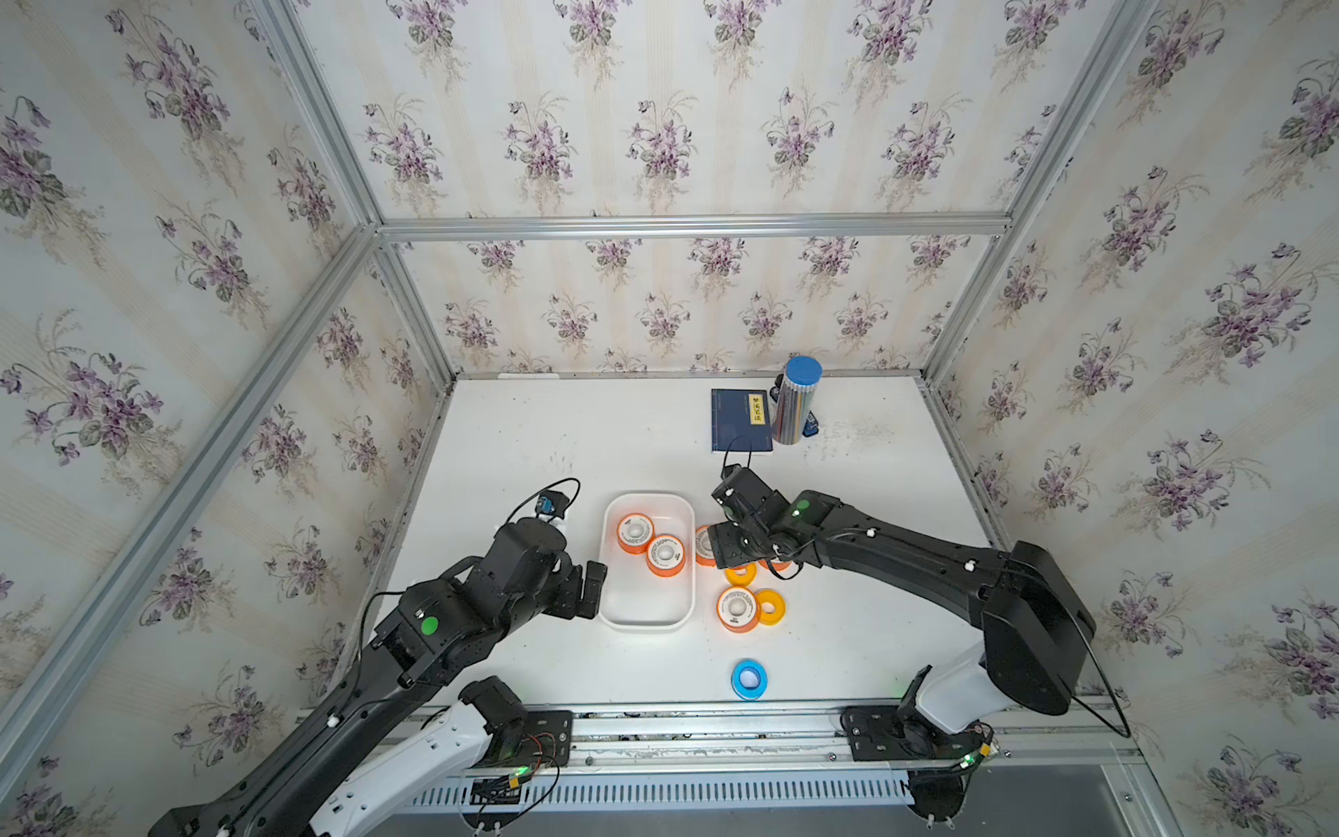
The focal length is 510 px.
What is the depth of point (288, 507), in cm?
77.5
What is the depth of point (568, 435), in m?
1.119
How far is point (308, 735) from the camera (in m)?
0.414
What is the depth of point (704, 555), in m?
0.915
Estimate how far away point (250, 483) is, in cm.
70.8
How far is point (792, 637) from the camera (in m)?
0.849
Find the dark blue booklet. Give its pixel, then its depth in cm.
(740, 418), 114.0 cm
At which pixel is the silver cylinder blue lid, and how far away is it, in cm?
(792, 395), 98.7 cm
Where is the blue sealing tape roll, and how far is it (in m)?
(749, 680), 0.803 m
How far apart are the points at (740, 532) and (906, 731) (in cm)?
32.8
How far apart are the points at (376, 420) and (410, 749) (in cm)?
63.2
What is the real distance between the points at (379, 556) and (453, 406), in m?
0.359
